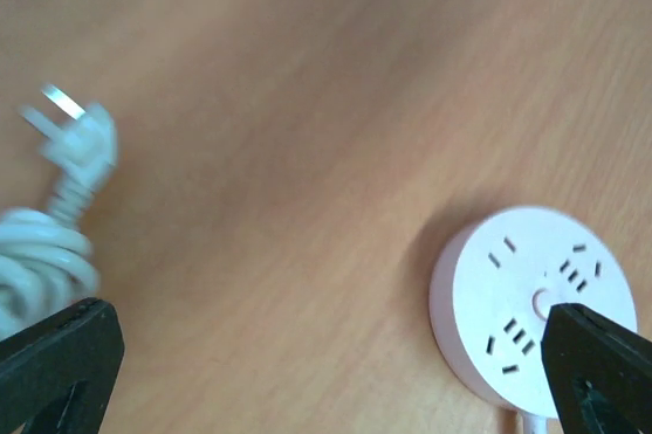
<question>In a Ken Burns effect going from the white round plastic socket seen at (529, 259) to the plug seen at (82, 145), does the view drift left or right?</question>
<answer>left</answer>
<question>Would the white round plastic socket seen at (529, 259) be in the half of this photo touching the neighbouring image if the neighbour went on the right?</question>
<answer>yes</answer>
<question>If the image is read out row by row starting from the top, is the plug seen at (82, 145) reached before the white round plastic socket seen at (529, 259)?</question>
<answer>yes</answer>
<question>Sweeping sideways from the photo's centre, which direction gets you to the edge without ever passing the plug seen at (82, 145), left or right?</question>
<answer>right</answer>
